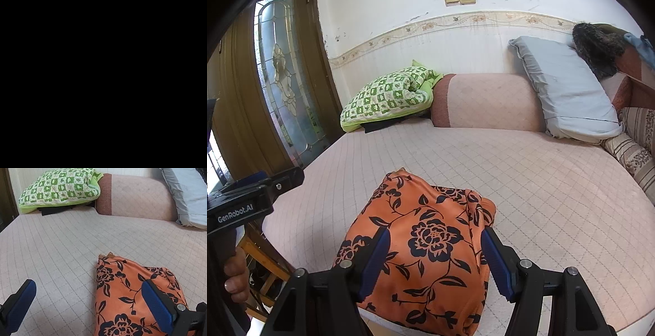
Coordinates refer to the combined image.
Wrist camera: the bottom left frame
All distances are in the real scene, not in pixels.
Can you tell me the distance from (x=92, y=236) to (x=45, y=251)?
0.637ft

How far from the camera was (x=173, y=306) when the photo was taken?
7.2 centimetres

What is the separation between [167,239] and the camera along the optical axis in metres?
0.52

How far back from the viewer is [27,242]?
46.7 centimetres

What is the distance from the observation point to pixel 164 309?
0.07m

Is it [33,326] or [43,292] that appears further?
[43,292]

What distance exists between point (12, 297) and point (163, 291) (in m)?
0.27

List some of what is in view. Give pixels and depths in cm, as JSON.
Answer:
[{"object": "pale pink quilted spread", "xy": [51, 251], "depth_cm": 42.8}, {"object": "pale blue pillow", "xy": [190, 192], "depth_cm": 54.7}, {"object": "green-and-white checked pillow", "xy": [61, 186], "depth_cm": 54.4}]

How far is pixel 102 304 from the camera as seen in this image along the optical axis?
221 mm

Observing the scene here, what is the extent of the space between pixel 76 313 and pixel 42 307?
0.08 meters

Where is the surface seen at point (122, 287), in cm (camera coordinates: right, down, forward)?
(4.0, 7.2, 25.2)

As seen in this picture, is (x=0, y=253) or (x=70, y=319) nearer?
(x=70, y=319)

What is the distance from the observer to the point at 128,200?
2.202 feet

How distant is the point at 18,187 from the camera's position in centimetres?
89.6

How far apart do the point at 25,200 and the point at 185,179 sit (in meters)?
0.96

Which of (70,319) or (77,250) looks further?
(77,250)

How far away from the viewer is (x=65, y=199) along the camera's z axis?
58.6 centimetres

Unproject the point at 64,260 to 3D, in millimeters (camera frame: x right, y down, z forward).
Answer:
(-126, 27, 394)
